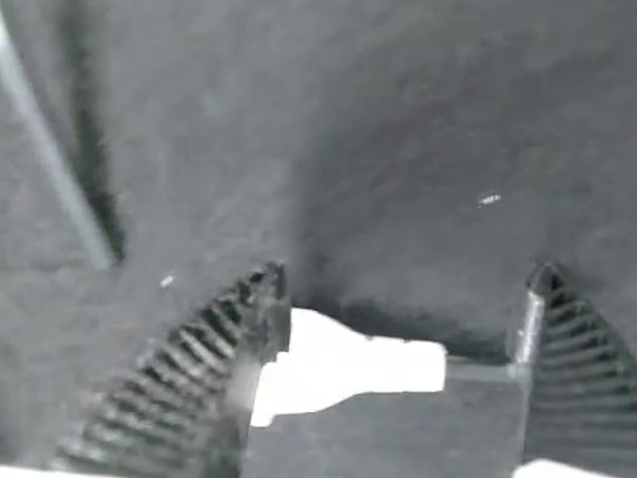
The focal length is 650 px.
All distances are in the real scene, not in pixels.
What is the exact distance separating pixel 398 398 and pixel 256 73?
71mm

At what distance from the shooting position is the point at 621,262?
0.12 m

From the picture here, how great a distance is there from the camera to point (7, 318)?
0.462 feet

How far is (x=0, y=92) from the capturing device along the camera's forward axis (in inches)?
4.66

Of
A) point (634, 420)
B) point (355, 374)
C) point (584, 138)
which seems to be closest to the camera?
point (634, 420)

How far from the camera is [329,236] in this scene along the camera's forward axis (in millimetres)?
121

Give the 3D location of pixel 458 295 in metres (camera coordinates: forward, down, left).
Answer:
(0.122, 0.011, -0.026)

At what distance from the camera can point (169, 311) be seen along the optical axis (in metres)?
0.13

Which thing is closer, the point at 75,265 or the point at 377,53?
the point at 377,53

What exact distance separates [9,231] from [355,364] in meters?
0.07

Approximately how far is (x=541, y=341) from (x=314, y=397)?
0.05 meters

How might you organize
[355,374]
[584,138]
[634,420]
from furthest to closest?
[355,374]
[584,138]
[634,420]

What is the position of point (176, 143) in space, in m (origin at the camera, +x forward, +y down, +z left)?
(0.118, -0.017, 0.026)

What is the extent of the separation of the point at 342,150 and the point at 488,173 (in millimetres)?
26

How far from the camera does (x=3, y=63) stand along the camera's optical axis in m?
0.12

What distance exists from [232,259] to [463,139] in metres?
0.05

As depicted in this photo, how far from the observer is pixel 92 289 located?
13.4cm

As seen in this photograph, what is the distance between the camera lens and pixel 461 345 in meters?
0.13

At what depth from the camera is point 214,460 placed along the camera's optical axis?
8.9 centimetres

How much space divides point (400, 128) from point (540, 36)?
1.05 inches

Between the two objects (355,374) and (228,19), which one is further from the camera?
(355,374)

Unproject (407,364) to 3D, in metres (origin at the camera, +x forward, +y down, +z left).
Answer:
(0.129, 0.025, -0.017)

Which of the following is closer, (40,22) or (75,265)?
(40,22)
